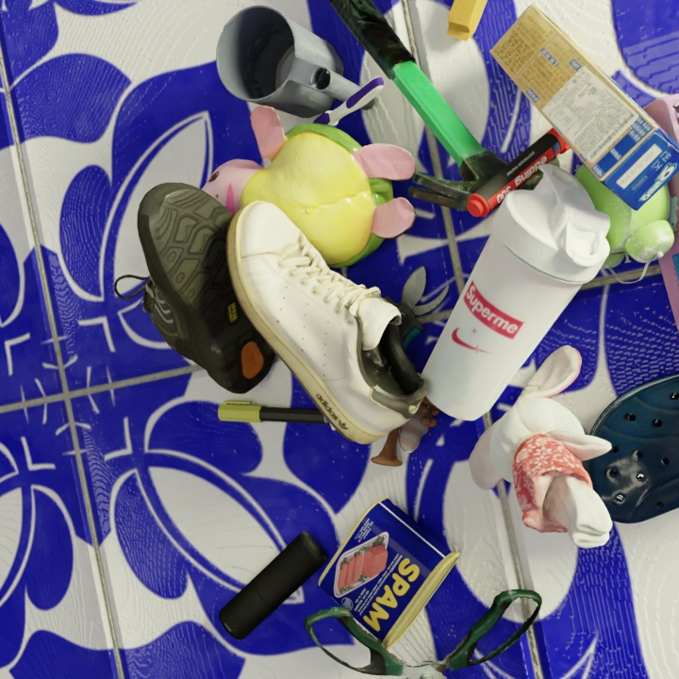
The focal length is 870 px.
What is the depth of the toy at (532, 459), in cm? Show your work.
Opposite edges: (575, 348), (575, 545)
Actual size across the view: about 16.3 cm
Size in the image = 545 - 348 = 197 px
Depth = focal length * actual size / size in the image = 870 * 16.3 / 197 = 72.0 cm
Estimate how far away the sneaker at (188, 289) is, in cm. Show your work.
Opposite edges: (168, 183), (232, 392)
Actual size across the view: about 21.6 cm
Size in the image = sqrt((232 - 168)^2 + (392 - 183)^2) = 219 px
Depth = focal length * actual size / size in the image = 870 * 21.6 / 219 = 85.8 cm
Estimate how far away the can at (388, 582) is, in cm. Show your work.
Opposite edges: (427, 531), (357, 620)
Actual size across the view: about 11.0 cm
Size in the image = sqrt((427 - 357)^2 + (620 - 531)^2) = 113 px
Depth = focal length * actual size / size in the image = 870 * 11.0 / 113 = 84.7 cm
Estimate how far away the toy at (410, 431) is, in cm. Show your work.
Opposite edges: (433, 404), (378, 465)
Actual size across the view: about 7.8 cm
Size in the image = sqrt((433 - 378)^2 + (465 - 404)^2) = 82 px
Depth = focal length * actual size / size in the image = 870 * 7.8 / 82 = 82.8 cm
